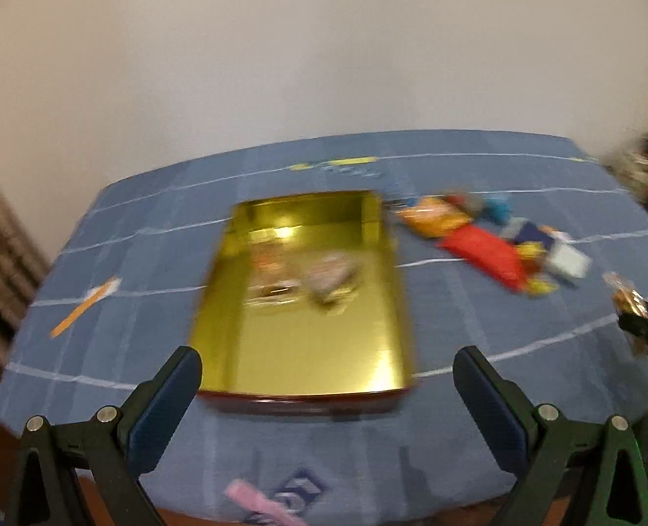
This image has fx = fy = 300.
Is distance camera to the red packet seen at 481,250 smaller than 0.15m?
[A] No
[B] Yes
[A]
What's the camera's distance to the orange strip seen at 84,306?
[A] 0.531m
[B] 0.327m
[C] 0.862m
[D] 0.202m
[B]
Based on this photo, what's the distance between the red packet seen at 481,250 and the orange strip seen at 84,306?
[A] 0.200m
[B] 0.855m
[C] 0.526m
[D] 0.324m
[C]
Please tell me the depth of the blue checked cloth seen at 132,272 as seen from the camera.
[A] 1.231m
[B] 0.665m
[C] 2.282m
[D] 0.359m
[D]
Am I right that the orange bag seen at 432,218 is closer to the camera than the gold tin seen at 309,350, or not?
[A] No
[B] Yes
[A]
